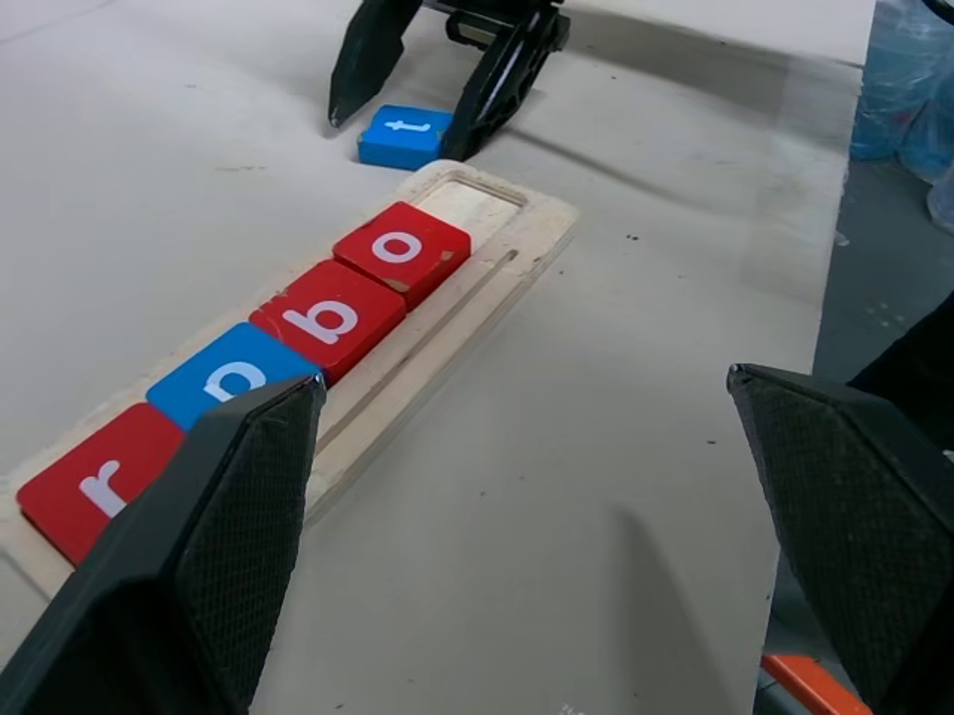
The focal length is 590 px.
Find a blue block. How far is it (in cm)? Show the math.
Position in the image: (243, 358)
Edge pixels: (150, 403), (284, 346)
Span in pixels = √((284 - 150)² + (403 - 346)²) = 146 px
Real span ≈ 3.2 cm
Distance from the camera = focal length · real span / span in pixels = 590 · 3.2 / 146 = 12.9 cm
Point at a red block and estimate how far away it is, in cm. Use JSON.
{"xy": [70, 499], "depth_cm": 11.6}
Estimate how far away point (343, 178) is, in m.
0.212
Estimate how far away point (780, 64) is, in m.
0.289
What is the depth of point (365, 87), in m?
0.238
